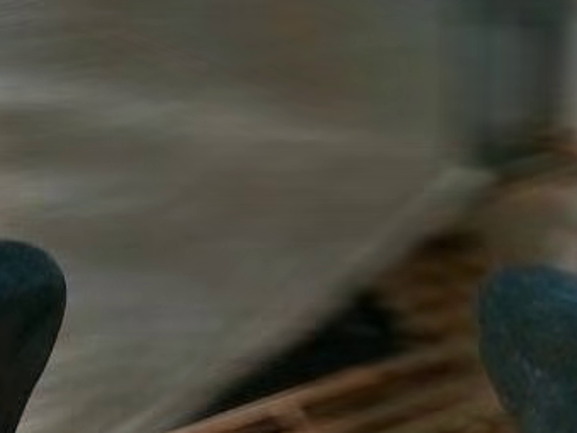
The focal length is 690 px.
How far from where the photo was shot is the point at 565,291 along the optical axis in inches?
3.53

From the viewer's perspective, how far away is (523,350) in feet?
0.301

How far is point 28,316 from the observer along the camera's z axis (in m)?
0.089

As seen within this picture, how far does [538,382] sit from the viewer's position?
88 millimetres
